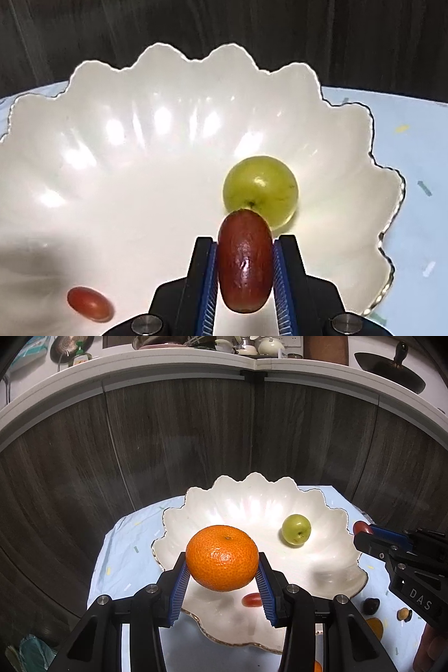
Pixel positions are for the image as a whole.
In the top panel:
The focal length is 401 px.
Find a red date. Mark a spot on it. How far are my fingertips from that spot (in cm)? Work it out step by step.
Where the fingertips would meet: at (246, 253), depth ~ 12.9 cm
Red date: at (244, 270), depth ~ 11.3 cm
Ahead = object depth - fingertip depth = 11.3 - 12.9 = -1.6 cm
Right of the fingertips ~ -0.1 cm
Down from the fingertips ~ 0.1 cm
Straight-line distance = sqrt(ahead**2 + right**2 + down**2) = sqrt((-1.6)**2 + (-0.1)**2 + 0.1**2) = 1.6 cm
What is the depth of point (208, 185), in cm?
29.5
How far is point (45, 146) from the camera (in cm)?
28.8
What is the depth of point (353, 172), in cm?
24.5
